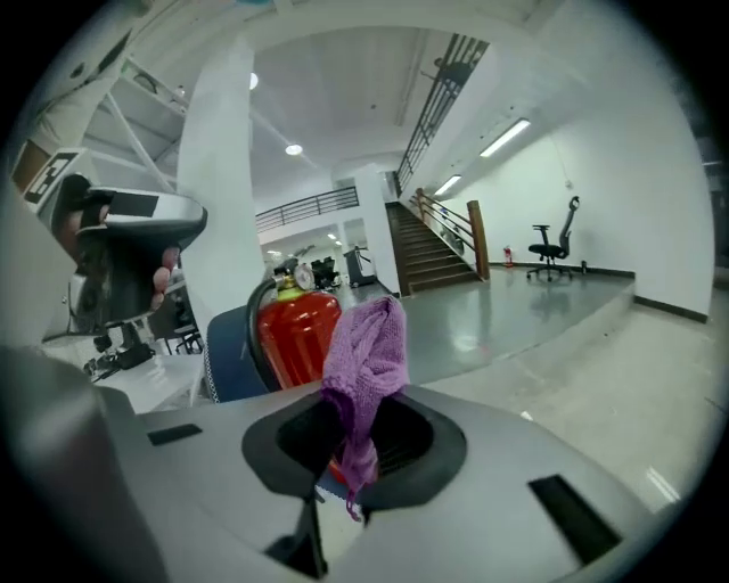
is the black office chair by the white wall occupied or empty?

Empty

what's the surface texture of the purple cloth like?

It has a fine, knit-like textured weave.

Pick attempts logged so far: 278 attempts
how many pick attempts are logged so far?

278 attempts

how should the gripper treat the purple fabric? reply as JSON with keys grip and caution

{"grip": "gentle pinch on a bunched fold", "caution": "keep the loose end from snagging on nearby things"}

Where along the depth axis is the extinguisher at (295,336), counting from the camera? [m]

around 0.18 meters

